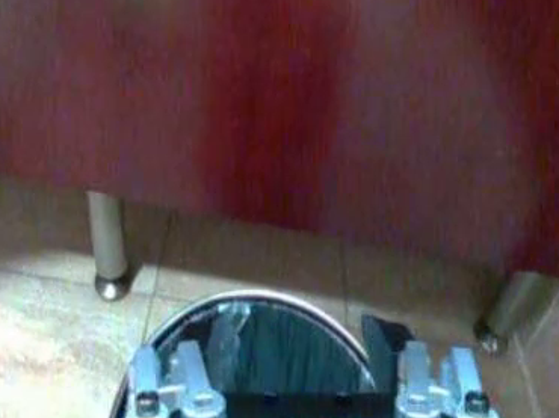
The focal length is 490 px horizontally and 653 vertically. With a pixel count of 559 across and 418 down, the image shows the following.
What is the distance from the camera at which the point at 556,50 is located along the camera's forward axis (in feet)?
1.559

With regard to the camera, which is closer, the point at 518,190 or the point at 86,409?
the point at 518,190

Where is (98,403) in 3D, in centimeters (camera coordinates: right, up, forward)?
(-24.9, -20.1, 68.0)

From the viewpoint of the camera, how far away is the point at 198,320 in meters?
0.453

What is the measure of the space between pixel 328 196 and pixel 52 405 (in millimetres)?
429

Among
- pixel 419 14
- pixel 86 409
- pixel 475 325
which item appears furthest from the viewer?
pixel 475 325

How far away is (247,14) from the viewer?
18.36 inches

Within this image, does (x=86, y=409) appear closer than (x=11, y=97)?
No

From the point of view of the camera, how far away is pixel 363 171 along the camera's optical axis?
56.1 centimetres

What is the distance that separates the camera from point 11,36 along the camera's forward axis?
485 mm

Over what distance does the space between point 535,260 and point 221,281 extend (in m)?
0.454

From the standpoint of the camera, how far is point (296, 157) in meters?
0.554

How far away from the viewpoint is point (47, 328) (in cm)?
72.1

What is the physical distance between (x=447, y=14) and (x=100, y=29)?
337 mm

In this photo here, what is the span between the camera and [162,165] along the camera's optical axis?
0.567 metres

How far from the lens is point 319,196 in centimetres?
58.3

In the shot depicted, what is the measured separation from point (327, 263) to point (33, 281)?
47.2 centimetres

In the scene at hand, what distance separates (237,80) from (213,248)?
1.190ft

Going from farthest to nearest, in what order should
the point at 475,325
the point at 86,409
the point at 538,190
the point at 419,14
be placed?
the point at 475,325, the point at 86,409, the point at 538,190, the point at 419,14

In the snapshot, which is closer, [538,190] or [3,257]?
[538,190]

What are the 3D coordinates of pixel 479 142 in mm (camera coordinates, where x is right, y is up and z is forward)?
(218, 55, 536)

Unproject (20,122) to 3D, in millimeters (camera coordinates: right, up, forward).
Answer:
(-291, 73, 541)

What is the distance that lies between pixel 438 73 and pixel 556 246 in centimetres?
25.8
